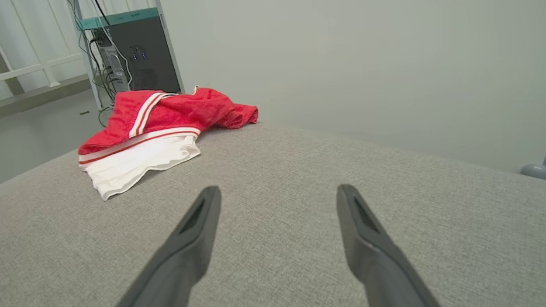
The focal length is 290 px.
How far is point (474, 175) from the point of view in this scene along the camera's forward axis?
26.2 cm

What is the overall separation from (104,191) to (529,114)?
0.61 metres

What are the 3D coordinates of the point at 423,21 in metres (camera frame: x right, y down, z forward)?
(0.255, -0.224, 0.492)

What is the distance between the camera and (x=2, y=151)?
1.69 m

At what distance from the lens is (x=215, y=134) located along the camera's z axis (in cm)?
40.8

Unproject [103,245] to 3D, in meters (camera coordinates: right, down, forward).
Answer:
(-0.137, 0.074, 0.227)

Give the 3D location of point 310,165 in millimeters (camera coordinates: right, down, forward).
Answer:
(39, 13, 301)

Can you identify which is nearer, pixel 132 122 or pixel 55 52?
pixel 132 122

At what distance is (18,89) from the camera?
193.2 cm

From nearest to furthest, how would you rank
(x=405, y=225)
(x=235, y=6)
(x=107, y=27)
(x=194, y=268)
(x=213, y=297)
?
(x=194, y=268), (x=213, y=297), (x=405, y=225), (x=235, y=6), (x=107, y=27)

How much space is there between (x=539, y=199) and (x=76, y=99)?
2473 millimetres

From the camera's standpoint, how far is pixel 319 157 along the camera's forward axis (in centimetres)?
32.0

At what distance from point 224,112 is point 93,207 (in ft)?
0.65

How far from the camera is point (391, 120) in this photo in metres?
0.60

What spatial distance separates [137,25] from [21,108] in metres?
0.99

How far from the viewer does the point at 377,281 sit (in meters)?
0.07

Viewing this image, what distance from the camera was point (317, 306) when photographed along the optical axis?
158 mm

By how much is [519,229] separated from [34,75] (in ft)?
8.66

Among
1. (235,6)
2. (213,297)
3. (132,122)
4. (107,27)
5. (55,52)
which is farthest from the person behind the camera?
(55,52)

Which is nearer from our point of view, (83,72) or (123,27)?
(123,27)

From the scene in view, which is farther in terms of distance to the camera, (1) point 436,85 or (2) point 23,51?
(2) point 23,51

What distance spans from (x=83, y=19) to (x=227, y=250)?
159.6cm

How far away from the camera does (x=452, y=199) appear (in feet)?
0.76
